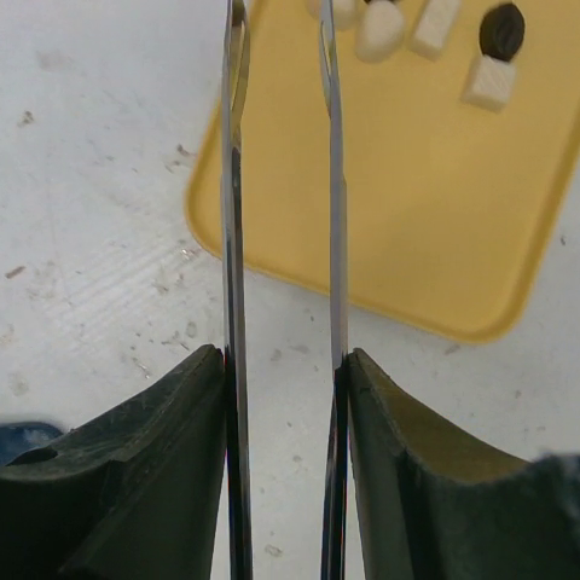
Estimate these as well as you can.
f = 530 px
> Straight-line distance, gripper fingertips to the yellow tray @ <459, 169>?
Around 0.231 m, I'd say.
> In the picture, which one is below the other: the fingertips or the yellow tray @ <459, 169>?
The fingertips appear below the yellow tray @ <459, 169> in the picture.
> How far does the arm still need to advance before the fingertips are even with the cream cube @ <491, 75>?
I'd say 0.222 m.
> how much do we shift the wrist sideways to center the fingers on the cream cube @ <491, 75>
Roughly 0.117 m to the right.
